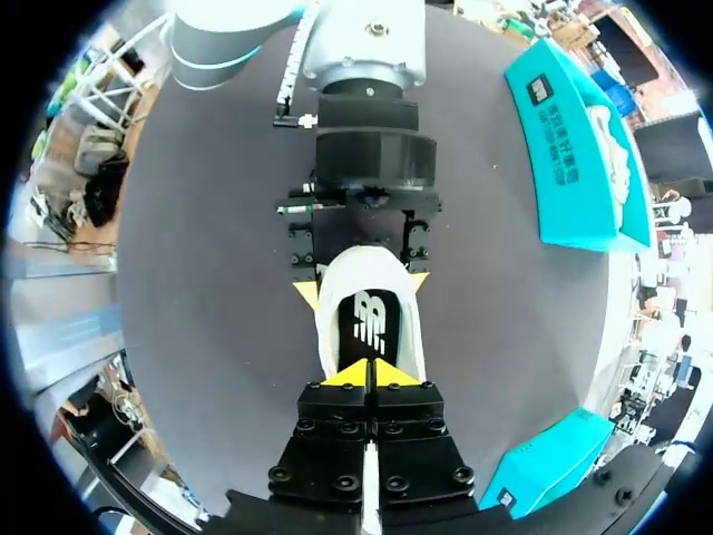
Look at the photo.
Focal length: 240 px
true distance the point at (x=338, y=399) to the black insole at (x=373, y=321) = 13.4cm.
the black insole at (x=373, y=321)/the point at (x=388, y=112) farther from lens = The black insole at (x=373, y=321).
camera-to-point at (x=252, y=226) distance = 22.6cm.
